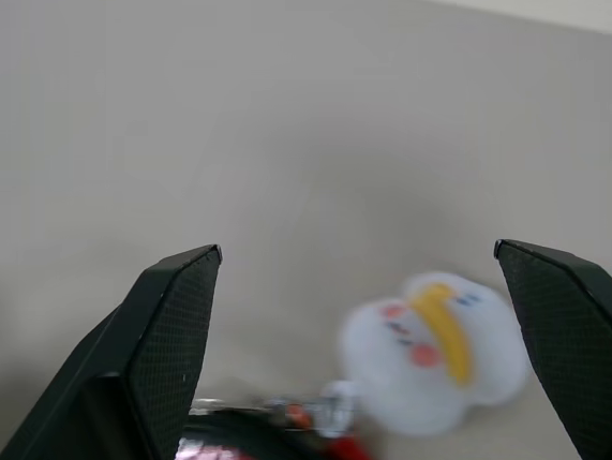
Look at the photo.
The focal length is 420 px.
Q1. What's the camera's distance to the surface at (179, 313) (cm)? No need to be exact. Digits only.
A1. 8

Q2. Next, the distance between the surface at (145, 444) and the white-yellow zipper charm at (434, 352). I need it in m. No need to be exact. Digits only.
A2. 0.15

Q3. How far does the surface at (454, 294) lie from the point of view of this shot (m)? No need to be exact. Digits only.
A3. 0.20

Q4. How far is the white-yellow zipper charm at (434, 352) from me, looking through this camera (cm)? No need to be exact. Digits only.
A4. 19

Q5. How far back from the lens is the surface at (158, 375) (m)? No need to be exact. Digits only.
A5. 0.07

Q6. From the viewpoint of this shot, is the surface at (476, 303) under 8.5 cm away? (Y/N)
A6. N.

